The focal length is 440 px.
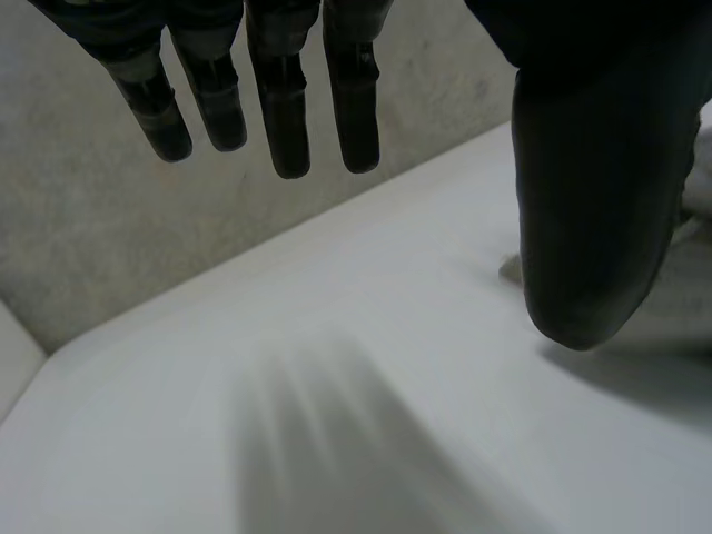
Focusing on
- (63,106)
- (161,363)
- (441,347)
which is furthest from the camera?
(63,106)

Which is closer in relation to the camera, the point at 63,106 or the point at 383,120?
the point at 63,106

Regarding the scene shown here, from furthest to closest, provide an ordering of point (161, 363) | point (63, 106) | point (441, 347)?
point (63, 106) → point (161, 363) → point (441, 347)

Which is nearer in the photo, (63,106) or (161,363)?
(161,363)

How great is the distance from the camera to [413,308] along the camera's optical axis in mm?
336

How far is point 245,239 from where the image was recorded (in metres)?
0.67

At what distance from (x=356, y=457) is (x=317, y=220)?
0.48 meters

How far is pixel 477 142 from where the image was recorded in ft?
2.34

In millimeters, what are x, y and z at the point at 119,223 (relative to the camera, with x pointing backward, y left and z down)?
(-602, 329, -66)

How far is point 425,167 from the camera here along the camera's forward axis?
703 mm

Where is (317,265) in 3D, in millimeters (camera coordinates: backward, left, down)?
(-499, 45, -6)

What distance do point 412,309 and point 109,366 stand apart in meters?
0.34

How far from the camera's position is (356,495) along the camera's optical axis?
7.94 inches

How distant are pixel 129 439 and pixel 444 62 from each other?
0.67 metres

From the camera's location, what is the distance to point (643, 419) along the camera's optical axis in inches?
7.12

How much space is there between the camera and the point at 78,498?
0.28 m

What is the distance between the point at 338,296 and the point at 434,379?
16.8 cm

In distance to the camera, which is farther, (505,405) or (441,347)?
(441,347)

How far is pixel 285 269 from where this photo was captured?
0.53 metres

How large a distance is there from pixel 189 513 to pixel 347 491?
0.10 m

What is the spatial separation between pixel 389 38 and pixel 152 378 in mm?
576

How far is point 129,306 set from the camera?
632 mm

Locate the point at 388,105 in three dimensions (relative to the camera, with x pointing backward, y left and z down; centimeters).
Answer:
(-68.9, -5.0, -26.2)
